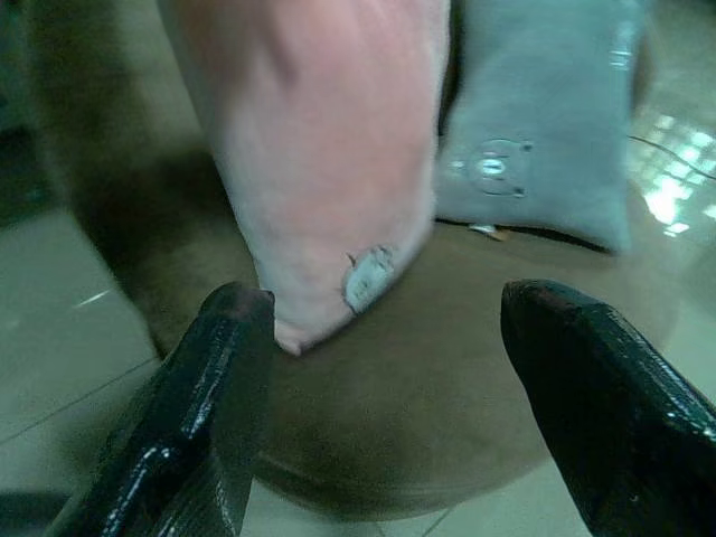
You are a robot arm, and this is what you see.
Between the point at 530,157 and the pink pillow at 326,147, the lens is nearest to the pink pillow at 326,147.
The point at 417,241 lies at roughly 49 cm from the camera.
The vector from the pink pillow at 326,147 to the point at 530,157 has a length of 30 cm.
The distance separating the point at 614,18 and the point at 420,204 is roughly 36 cm.
